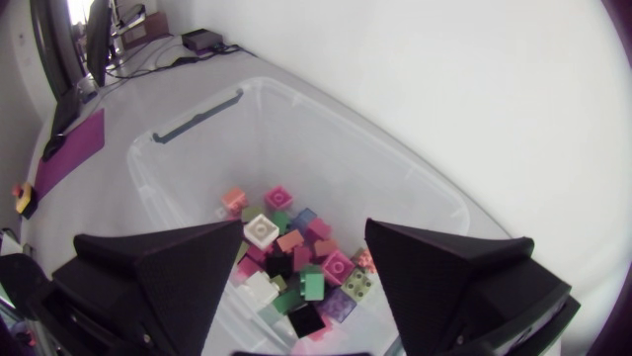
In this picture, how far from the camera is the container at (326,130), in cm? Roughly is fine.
23 cm.
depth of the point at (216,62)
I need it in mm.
Approximately 686 mm.
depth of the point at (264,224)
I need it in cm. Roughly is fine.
Close to 25 cm.
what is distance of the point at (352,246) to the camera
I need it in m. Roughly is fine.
Maybe 0.29 m.
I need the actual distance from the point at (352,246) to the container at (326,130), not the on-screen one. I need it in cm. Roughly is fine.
Just about 17 cm.
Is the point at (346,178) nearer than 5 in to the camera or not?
no
